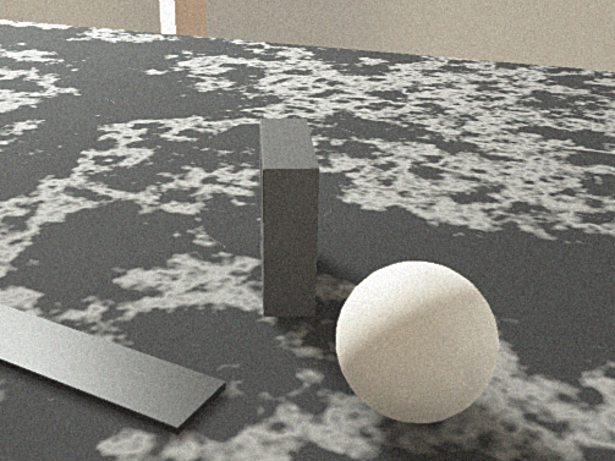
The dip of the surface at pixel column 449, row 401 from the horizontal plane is 77 deg.
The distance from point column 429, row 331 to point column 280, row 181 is 9.6 cm.
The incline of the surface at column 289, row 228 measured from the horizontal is 90 deg.
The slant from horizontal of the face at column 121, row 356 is 0 deg.
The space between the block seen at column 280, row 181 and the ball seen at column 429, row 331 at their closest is 4.3 cm.
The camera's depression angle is 24 deg.
